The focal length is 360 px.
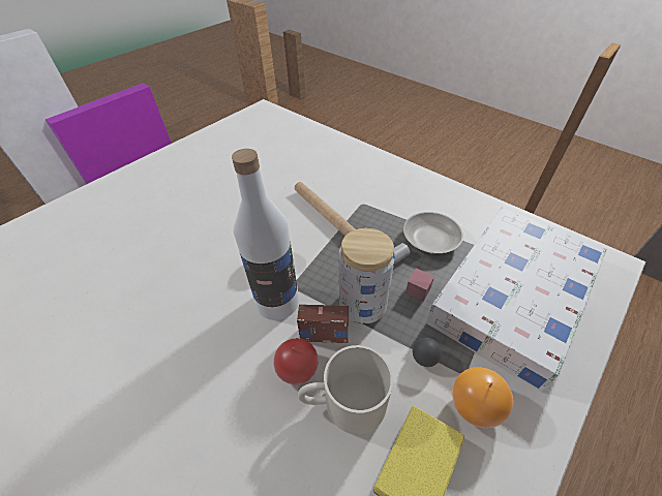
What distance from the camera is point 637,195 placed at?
7.393ft

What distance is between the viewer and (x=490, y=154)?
2591mm

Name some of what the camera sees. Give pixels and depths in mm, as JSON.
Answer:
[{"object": "cube", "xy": [419, 284], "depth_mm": 622}, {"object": "jar", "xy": [365, 274], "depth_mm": 513}, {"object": "box", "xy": [323, 323], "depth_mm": 549}, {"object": "mug", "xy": [354, 389], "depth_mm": 535}]

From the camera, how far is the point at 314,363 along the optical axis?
522 mm

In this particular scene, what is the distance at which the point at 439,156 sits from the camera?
2.588m

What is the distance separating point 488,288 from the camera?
0.585 m

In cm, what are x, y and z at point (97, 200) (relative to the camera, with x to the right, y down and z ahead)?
(-54.4, -11.0, 85.0)

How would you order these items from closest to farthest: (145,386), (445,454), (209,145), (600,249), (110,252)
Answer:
(445,454)
(145,386)
(600,249)
(110,252)
(209,145)

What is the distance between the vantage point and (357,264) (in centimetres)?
50.4

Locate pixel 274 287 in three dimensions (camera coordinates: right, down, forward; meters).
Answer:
(-0.086, 0.061, 0.556)

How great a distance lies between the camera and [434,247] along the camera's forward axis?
2.365 ft

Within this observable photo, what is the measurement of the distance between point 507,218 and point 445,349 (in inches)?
11.49

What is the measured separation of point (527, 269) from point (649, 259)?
1.704m

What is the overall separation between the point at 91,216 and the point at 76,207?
60 millimetres

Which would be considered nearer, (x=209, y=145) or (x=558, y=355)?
(x=558, y=355)

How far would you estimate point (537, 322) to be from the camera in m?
0.541

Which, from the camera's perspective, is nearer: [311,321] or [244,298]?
[311,321]

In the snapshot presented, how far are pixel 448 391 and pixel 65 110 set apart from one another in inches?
101.18
